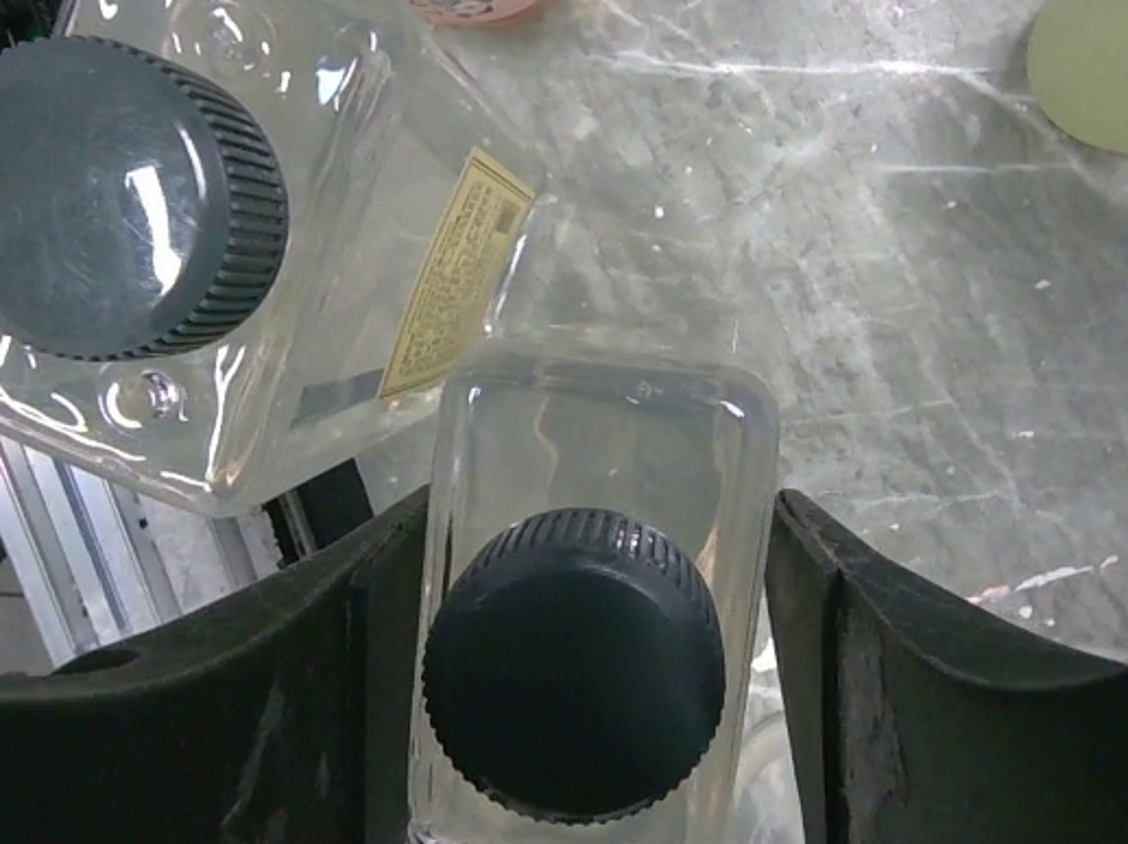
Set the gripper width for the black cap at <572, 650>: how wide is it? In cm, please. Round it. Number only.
3

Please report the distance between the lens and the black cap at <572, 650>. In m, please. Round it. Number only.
0.09

